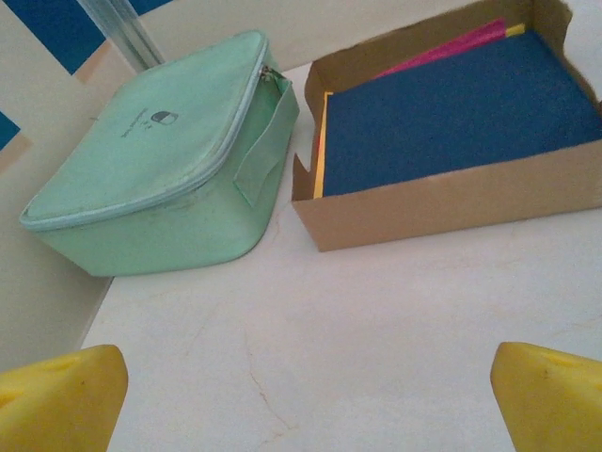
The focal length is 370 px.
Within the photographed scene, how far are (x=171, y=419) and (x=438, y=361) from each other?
0.592 ft

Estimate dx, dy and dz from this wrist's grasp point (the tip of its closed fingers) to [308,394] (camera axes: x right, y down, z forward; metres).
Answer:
(0.002, 0.068, 0.132)

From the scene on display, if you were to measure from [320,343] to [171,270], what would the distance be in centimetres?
17.1

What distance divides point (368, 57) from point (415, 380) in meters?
0.31

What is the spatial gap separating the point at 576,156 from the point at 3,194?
0.46 metres

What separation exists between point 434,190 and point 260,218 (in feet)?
0.50

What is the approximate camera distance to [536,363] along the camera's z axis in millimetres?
77

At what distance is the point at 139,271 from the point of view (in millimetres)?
352

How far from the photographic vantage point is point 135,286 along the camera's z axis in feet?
1.16

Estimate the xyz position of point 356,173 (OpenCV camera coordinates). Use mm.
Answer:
(47, -44, 313)

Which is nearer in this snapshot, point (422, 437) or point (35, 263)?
point (422, 437)

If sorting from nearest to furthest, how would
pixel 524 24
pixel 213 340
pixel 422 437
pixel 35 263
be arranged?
pixel 422 437
pixel 213 340
pixel 524 24
pixel 35 263

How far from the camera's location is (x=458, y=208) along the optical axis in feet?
0.78

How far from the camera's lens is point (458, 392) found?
19.5 centimetres

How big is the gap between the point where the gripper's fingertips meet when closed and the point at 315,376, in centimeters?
15.0

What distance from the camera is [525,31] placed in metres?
0.34

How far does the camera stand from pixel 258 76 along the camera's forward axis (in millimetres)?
345

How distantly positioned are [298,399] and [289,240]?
0.425 ft

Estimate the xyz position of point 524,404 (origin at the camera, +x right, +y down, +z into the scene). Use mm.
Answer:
(49, 40, 81)

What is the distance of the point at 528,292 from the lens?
21.3 cm

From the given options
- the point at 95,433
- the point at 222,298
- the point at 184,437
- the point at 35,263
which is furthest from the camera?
the point at 35,263

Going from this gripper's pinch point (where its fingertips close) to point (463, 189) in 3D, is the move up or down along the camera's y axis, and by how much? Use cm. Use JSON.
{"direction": "up", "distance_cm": 5.7}

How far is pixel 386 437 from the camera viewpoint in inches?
7.67

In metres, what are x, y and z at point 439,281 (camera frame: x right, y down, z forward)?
(0.089, 0.036, 0.239)

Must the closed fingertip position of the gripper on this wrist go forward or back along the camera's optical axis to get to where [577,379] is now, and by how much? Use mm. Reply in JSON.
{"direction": "back", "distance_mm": 23}

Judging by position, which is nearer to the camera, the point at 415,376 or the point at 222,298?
the point at 415,376

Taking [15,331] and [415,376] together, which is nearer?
[415,376]
